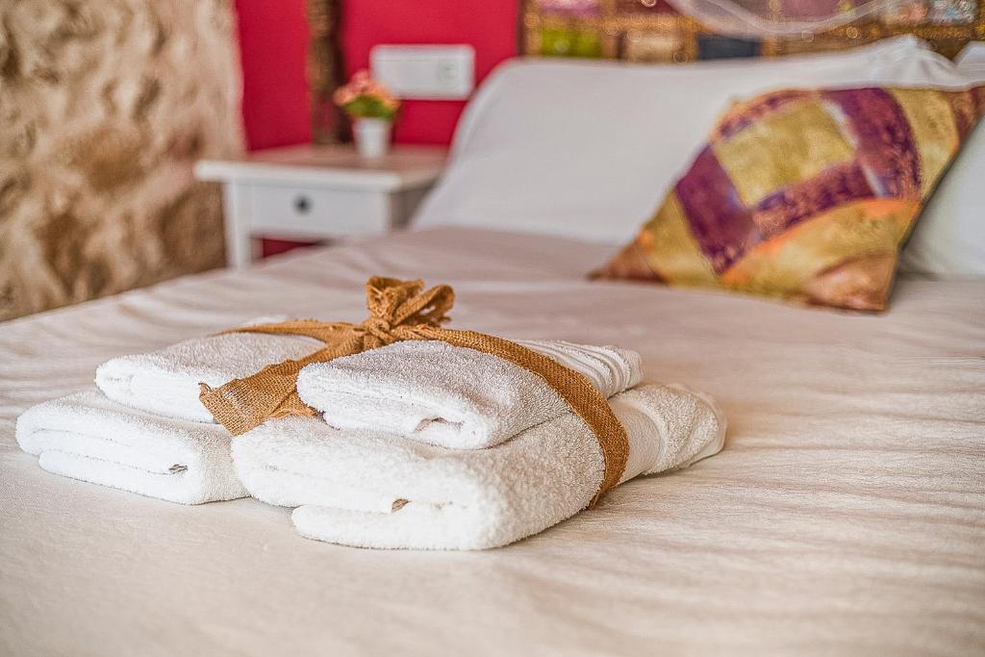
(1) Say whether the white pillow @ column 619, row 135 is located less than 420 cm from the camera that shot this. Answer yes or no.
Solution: yes
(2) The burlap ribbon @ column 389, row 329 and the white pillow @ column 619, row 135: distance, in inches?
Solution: 34.2 in
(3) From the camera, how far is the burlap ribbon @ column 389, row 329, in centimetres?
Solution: 135.9 cm
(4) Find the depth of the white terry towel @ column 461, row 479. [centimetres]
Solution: 116.7 cm
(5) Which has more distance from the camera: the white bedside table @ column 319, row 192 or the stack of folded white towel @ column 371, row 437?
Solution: the white bedside table
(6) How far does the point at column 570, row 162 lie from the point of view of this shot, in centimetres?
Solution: 215.9 cm
